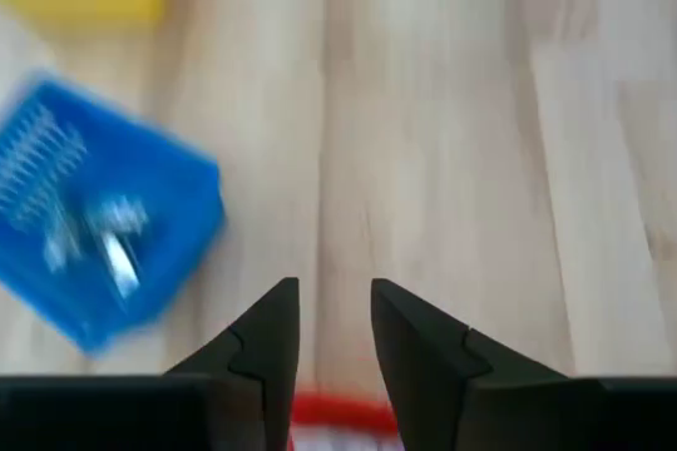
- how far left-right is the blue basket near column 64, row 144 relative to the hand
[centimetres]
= left 17.6
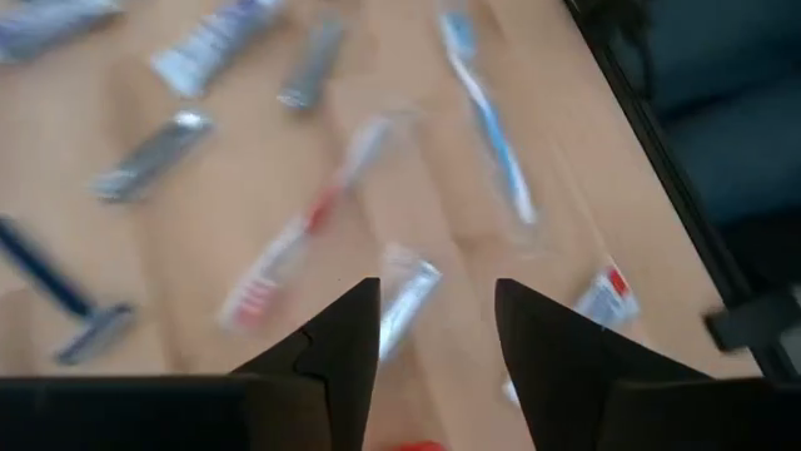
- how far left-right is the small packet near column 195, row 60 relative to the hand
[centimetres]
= left 15.2
